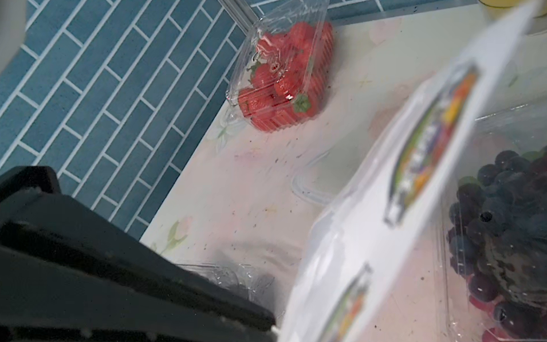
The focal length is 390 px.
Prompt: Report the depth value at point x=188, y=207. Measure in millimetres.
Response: Roughly 676 millimetres from the viewpoint.

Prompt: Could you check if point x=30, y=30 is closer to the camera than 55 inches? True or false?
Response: true

